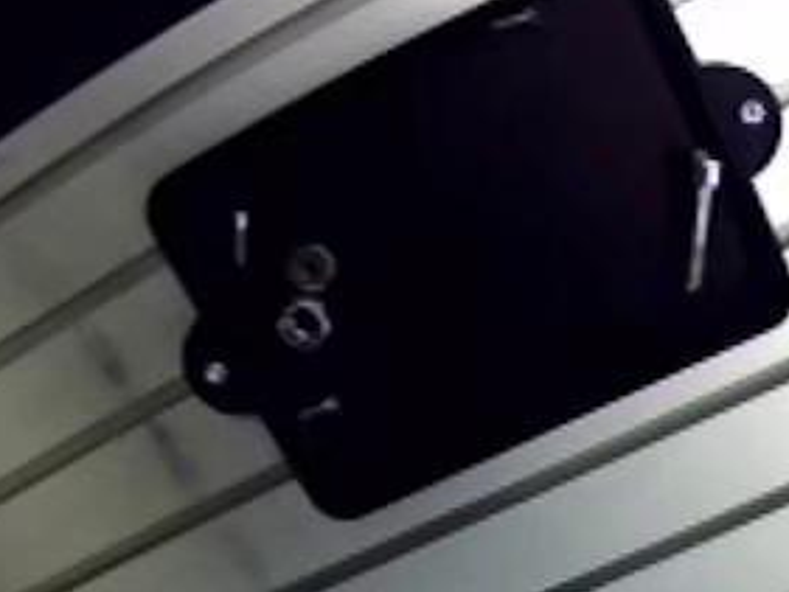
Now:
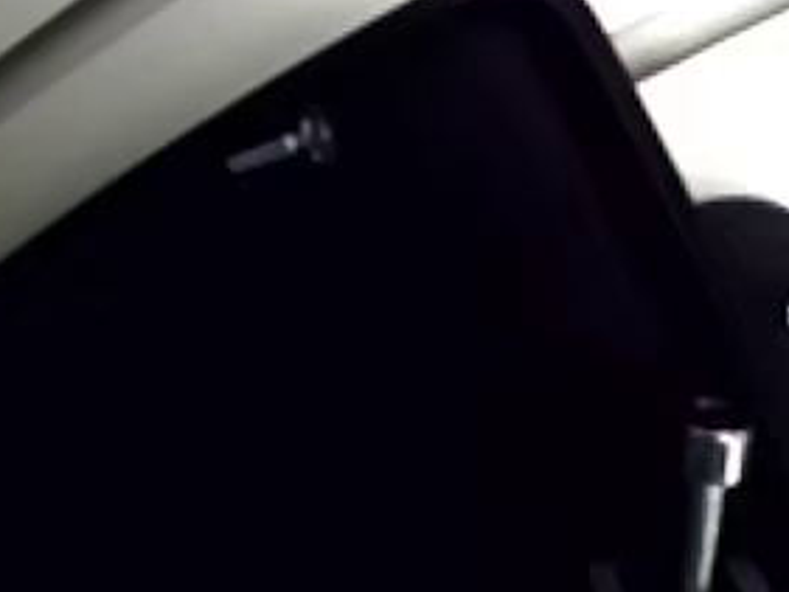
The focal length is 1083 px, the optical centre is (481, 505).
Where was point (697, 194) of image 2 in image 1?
[701, 62]
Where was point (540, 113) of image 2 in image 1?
[629, 17]
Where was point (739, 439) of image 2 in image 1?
[717, 164]
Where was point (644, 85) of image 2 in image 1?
[677, 10]
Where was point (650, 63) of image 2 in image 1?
[680, 1]
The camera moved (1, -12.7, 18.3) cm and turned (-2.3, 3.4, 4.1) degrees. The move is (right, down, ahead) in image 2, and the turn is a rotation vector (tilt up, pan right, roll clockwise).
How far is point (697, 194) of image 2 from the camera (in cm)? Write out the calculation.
Match in image 1: (701, 62)
Lens distortion: too large to triangulate
Estimated depth ≈ 17.3 cm
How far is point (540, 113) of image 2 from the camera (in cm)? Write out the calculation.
Match in image 1: (629, 17)
Lens distortion: too large to triangulate
Estimated depth ≈ 16.1 cm
